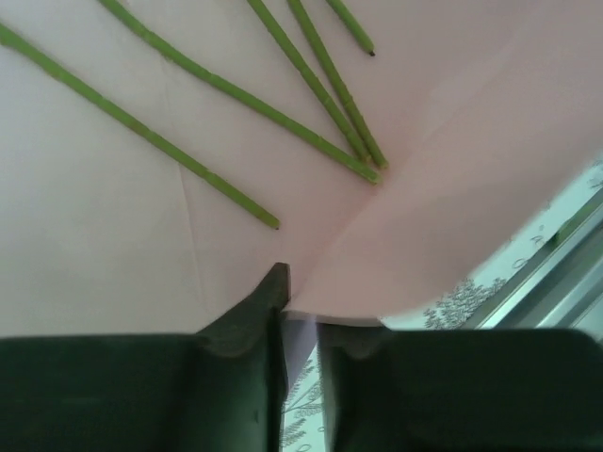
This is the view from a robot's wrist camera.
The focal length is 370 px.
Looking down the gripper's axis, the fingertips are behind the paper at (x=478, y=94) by 0.09 m.
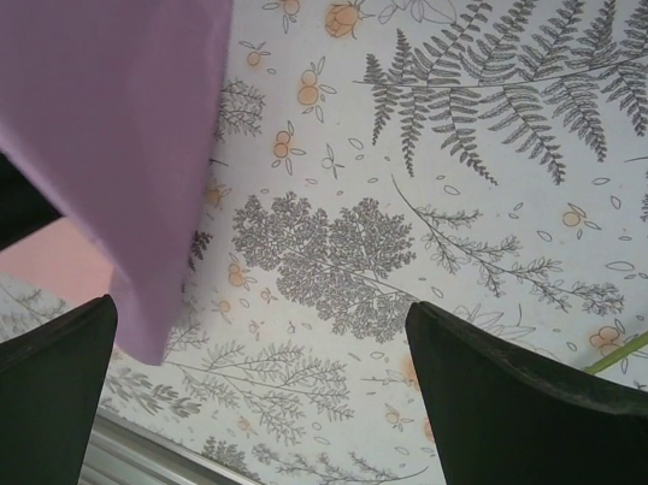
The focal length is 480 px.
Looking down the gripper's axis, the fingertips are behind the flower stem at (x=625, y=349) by 0.03 m.
